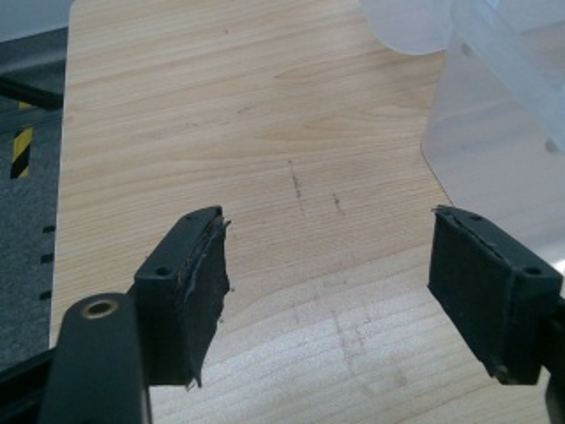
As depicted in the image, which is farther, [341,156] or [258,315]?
[341,156]

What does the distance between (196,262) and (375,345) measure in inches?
5.28

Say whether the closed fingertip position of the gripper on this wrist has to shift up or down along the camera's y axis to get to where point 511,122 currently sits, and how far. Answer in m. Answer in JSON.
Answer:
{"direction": "up", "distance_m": 0.044}

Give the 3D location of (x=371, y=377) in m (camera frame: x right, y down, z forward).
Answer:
(0.042, 0.078, 0.179)

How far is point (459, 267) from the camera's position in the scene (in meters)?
0.089

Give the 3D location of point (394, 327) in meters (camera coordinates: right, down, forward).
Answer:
(0.056, 0.058, 0.190)

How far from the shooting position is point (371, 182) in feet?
0.768

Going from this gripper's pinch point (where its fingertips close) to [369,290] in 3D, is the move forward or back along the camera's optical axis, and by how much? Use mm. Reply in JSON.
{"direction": "forward", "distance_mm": 87}

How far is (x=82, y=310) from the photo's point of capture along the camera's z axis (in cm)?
6.7

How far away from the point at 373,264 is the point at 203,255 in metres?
0.141

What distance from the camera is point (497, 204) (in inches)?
7.10

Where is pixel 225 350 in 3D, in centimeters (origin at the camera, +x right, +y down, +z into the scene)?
(-2.9, 6.9, 19.2)

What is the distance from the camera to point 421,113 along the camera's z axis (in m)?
0.259

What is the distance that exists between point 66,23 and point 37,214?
2.226 feet

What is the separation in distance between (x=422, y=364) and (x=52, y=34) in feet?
4.972

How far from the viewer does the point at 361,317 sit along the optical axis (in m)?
0.194

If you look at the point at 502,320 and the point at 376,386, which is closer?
the point at 502,320

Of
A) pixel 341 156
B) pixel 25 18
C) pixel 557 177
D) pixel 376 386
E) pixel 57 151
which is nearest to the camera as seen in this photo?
pixel 557 177

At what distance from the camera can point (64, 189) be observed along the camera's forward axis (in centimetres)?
25.3

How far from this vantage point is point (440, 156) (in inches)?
8.64

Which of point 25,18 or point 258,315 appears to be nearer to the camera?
point 258,315

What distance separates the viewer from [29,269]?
3.006 ft

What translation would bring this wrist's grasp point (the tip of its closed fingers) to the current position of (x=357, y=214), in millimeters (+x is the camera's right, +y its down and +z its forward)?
(32, -6, 111)

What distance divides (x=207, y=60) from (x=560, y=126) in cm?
25.3

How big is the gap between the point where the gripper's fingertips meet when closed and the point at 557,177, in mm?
95

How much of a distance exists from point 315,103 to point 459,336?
17.5 cm

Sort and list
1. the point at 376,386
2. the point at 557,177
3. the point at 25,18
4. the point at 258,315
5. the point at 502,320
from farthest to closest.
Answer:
1. the point at 25,18
2. the point at 258,315
3. the point at 376,386
4. the point at 557,177
5. the point at 502,320
